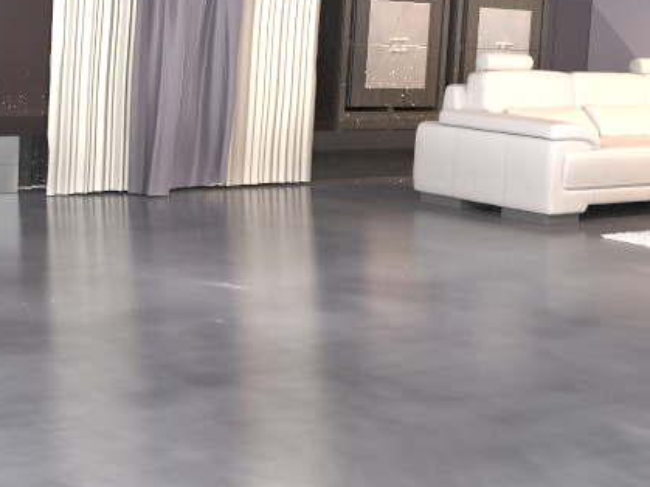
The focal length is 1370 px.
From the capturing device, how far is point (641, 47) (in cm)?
1166

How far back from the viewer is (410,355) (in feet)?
14.1

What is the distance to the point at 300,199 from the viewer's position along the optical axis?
7.62 m

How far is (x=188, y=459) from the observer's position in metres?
3.14

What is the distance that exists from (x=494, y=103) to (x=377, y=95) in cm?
196

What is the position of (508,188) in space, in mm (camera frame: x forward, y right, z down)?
(7413, 954, -297)

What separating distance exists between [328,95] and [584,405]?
588 cm

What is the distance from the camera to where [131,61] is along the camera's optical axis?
7250 millimetres

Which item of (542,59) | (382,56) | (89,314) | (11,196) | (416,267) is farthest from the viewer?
(542,59)

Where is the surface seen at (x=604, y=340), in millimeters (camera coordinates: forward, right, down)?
(4724, 905, 308)

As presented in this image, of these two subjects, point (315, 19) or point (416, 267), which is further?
point (315, 19)

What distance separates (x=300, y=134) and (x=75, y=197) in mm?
1678

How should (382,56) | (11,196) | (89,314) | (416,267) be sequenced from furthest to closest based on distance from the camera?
(382,56)
(11,196)
(416,267)
(89,314)

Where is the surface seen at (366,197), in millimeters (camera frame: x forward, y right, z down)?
(7898, 234, -262)

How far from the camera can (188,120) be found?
24.5 feet

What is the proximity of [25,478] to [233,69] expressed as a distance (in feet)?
15.9

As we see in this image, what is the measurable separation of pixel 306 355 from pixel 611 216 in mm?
4069

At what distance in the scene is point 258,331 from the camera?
4435 mm

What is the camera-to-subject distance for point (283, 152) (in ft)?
26.7

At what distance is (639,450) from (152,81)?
4.24m

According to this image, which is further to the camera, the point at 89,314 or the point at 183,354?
the point at 89,314

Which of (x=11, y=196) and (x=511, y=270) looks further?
(x=11, y=196)

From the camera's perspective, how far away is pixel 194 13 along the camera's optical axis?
732cm
